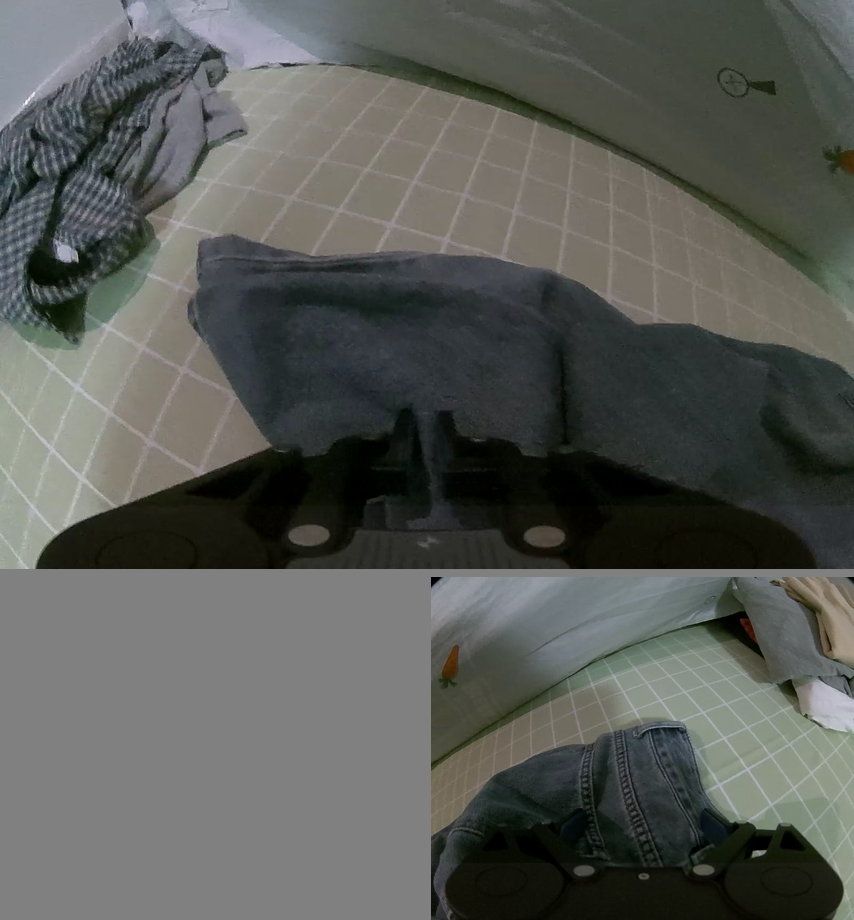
Operator: How far does the camera sit from pixel (494, 656)?
Robot: Approx. 20.9 cm
Operator: Give me the range from the camera to pixel (731, 759).
Robot: Approx. 20.1 cm
Operator: What's the camera depth reading for pixel (717, 682)?
Robot: Approx. 27.5 cm
Operator: How far into the scene is pixel (737, 736), counting from the camera?
Robot: Approx. 21.6 cm
Operator: Work out how far pixel (798, 708) is from pixel (494, 656).
Robot: Approx. 43.9 cm
Operator: In this picture, how far from the camera is pixel (637, 616)?
Robot: Approx. 27.5 cm
